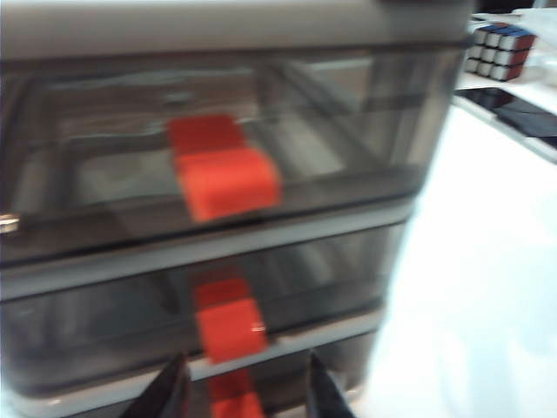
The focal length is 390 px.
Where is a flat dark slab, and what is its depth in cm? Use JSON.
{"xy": [513, 110], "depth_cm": 44.0}
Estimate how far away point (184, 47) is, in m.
0.072
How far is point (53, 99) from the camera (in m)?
0.070
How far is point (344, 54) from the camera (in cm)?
8.6
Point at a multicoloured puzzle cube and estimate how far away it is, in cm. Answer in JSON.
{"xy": [499, 49], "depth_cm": 51.8}
